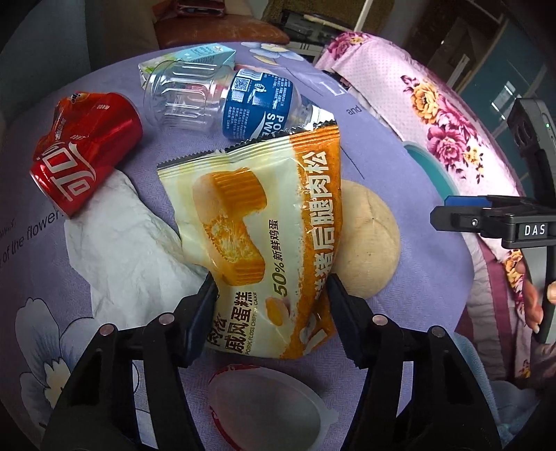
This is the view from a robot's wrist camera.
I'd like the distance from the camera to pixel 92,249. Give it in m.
0.105 m

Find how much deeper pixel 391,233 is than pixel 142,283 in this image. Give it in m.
0.032 m

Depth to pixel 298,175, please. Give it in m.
0.087 m

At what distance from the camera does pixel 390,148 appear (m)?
0.245 m

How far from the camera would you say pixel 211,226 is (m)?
0.101 m

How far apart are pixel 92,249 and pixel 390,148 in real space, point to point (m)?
0.337 m

